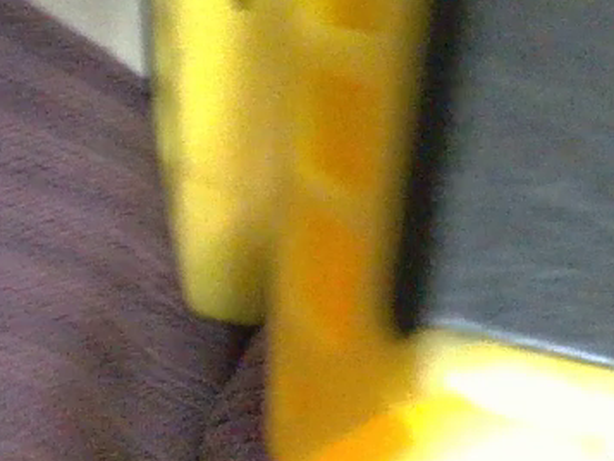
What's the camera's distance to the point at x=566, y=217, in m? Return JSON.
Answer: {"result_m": 0.039}
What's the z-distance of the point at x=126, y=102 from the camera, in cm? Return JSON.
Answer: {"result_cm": 11.0}
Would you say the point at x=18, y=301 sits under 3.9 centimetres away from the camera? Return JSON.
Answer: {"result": false}
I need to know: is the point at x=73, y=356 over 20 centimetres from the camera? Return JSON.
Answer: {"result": false}
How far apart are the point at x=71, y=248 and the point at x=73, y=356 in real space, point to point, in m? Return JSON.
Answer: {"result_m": 0.016}
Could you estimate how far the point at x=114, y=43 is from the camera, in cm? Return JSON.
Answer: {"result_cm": 11.5}
